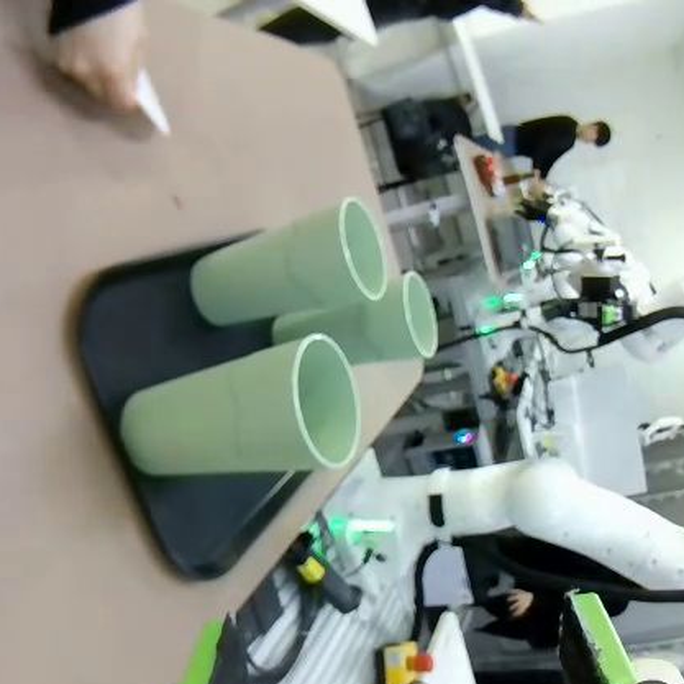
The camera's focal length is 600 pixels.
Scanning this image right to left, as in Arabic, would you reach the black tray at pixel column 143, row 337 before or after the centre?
after
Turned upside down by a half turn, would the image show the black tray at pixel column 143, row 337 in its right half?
yes
